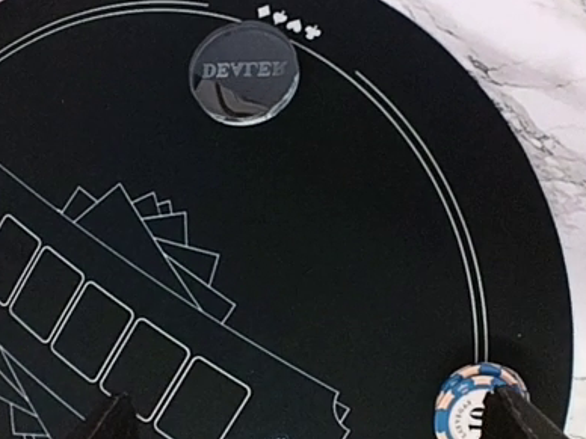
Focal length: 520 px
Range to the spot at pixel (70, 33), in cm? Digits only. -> 29.9
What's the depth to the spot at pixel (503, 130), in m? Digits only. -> 0.257
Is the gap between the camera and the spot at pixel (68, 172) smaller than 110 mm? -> Nope.
